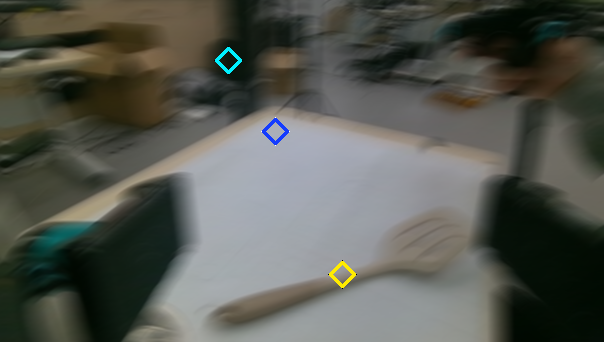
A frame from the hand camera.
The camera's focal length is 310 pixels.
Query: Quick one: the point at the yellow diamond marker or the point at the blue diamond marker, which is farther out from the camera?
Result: the point at the blue diamond marker
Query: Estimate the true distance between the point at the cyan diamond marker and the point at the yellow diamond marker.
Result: about 3.04 m
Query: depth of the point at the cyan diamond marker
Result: about 3.04 m
